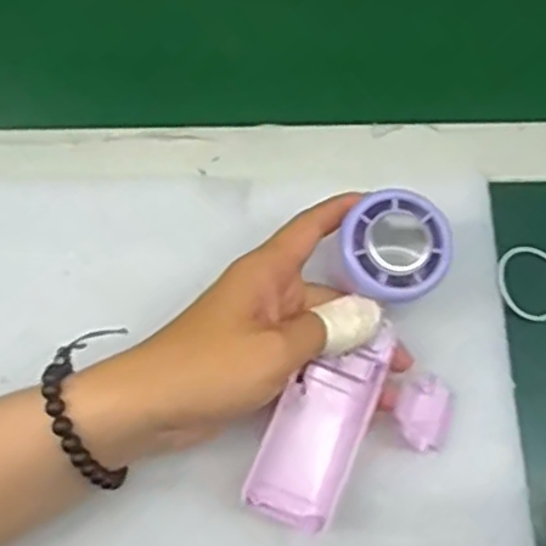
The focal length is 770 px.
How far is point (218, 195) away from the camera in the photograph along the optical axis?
465 millimetres

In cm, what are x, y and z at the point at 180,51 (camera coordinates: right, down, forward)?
(-11.5, -27.9, 96.8)

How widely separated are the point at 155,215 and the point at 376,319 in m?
0.156

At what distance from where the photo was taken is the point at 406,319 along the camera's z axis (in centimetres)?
42.2

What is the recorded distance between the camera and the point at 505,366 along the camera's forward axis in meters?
0.414

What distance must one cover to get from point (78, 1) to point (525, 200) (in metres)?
0.692

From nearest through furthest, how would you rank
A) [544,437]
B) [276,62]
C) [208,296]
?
[208,296] → [544,437] → [276,62]

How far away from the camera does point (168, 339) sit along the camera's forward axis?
1.178 ft

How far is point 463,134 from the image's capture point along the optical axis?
47.1cm

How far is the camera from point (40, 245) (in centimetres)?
45.5

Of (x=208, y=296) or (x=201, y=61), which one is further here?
(x=201, y=61)

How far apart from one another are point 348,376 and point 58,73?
0.756m

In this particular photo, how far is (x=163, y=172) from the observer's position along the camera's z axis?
471 mm

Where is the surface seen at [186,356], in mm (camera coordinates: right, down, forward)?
(-37, 36, 349)

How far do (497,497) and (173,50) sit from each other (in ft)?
2.431

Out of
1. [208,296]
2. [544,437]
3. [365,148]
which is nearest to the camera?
[208,296]

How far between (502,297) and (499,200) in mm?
62

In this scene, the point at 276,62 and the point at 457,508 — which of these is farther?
the point at 276,62

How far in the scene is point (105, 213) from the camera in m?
0.460

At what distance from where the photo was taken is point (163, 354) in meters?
0.354

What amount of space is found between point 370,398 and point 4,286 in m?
0.215

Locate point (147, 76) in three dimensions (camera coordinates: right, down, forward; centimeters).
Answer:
(-16.0, -25.5, 100.1)
